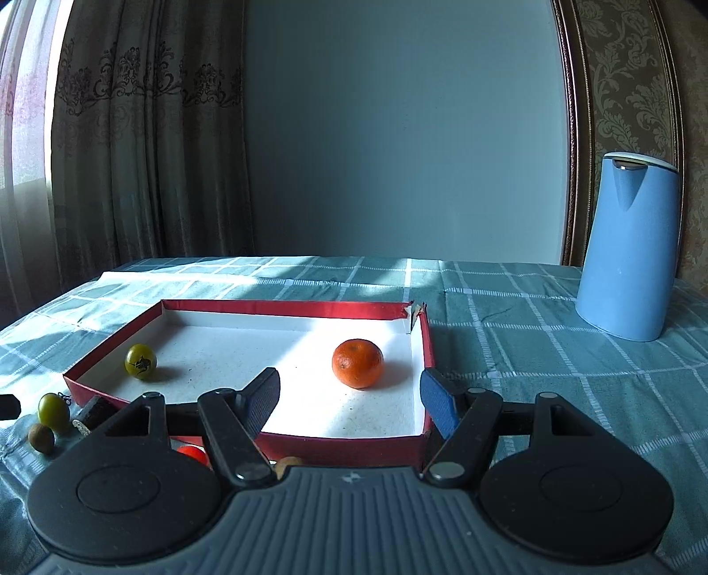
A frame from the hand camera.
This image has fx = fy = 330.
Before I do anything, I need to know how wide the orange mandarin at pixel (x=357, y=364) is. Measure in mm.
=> about 42 millimeters
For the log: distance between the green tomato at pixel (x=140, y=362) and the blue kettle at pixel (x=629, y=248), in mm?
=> about 546 millimeters
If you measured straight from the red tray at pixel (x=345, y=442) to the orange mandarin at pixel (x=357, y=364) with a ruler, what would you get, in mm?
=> about 89 millimeters
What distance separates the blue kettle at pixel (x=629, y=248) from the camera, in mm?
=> about 290 millimeters
